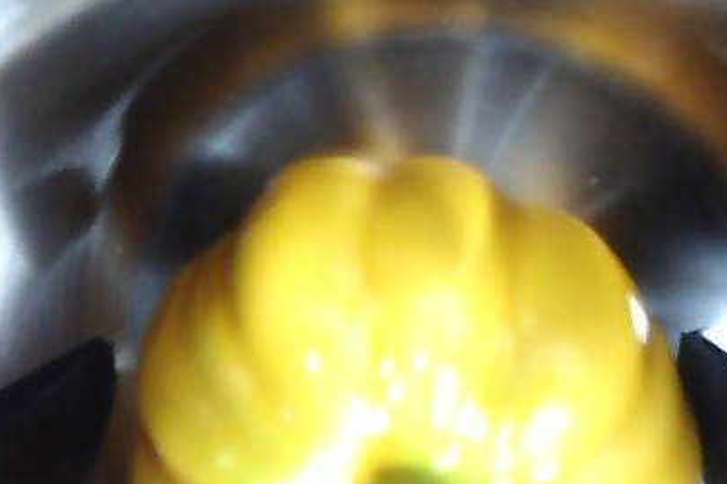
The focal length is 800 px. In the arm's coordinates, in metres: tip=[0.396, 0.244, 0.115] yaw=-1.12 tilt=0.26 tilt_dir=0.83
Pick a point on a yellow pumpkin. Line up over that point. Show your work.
Yellow pumpkin: at (417, 349)
Going straight down, the gripper lands at: (401, 362)
Offset right in the picture ≈ 0.004 m
Offset up in the picture ≈ 0.013 m
Picture right, in the arm's axes = (cos(yaw), sin(yaw)) = (cos(-1.12), sin(-1.12)) = (0.436, -0.900)
Picture up, in the arm's axes = (-sin(yaw), cos(yaw)) = (0.900, 0.436)
Move = offset right × picture right + offset up × picture up = 0.004 × (0.436, -0.900) + 0.013 × (0.900, 0.436) = (0.013, 0.002) m
New position = tip + move = (0.396, 0.244) + (0.013, 0.002) = (0.409, 0.246) m
Length of the move = √(0.013² + 0.002²) = 0.013 m
Lined up already (within 0.02 m)? 0.013 < 0.02, so yes
